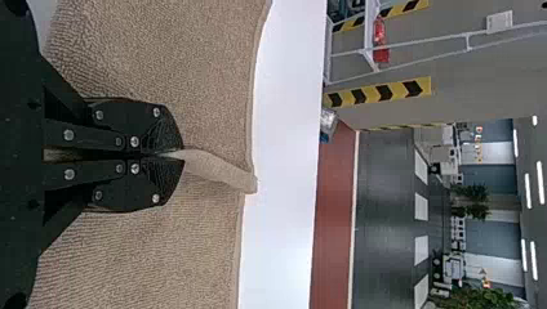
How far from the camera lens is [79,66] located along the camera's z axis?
0.534ft

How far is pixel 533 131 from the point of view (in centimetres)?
808.1

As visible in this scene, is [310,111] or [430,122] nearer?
[310,111]

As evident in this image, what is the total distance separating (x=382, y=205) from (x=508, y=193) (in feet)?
33.158

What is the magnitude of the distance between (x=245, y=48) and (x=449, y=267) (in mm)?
9030

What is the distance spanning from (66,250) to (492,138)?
14040 millimetres

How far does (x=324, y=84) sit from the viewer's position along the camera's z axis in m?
2.232

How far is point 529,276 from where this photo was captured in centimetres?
903.2

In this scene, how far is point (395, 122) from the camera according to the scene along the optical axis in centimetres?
248.7

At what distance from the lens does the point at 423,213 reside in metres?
6.465

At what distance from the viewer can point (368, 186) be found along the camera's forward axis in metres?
3.390

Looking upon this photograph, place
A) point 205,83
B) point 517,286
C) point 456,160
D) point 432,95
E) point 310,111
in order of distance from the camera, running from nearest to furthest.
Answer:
point 205,83, point 310,111, point 432,95, point 456,160, point 517,286

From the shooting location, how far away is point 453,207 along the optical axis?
458.07 inches

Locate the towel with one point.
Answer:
(213, 169)

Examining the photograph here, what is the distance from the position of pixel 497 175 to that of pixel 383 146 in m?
9.991

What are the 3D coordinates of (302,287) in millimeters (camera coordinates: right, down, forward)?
(34, 183, 378)

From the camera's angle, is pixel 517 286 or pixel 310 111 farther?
pixel 517 286

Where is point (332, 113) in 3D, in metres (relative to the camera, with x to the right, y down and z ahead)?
(0.403, -0.292, 2.076)
